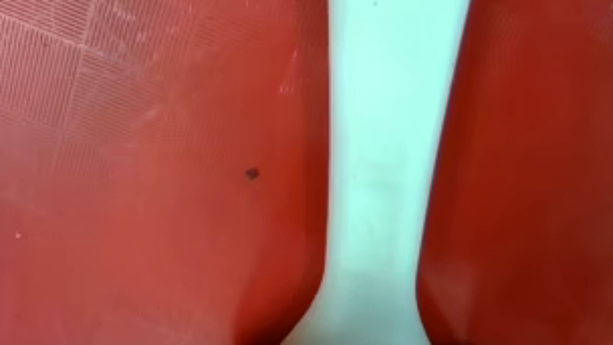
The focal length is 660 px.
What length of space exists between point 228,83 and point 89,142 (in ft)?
0.070

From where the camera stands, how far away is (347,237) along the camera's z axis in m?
0.085

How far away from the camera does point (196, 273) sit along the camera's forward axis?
96 mm

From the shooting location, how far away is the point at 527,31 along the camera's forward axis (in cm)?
7.5

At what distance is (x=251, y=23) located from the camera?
0.261 feet

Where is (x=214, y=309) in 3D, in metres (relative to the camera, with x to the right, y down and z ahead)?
(-0.013, 0.020, 0.098)

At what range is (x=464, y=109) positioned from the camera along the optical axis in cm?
8.0

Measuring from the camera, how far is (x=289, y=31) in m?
0.079

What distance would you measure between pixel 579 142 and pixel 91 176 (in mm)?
65

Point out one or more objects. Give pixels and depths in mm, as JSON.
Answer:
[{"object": "white spoon", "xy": [388, 91], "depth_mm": 76}]

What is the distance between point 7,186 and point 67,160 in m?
0.010

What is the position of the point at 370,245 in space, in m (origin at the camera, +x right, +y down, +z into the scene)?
(0.008, 0.009, 0.085)

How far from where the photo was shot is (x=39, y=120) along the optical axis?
0.292 feet

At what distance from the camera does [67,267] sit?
0.098 meters
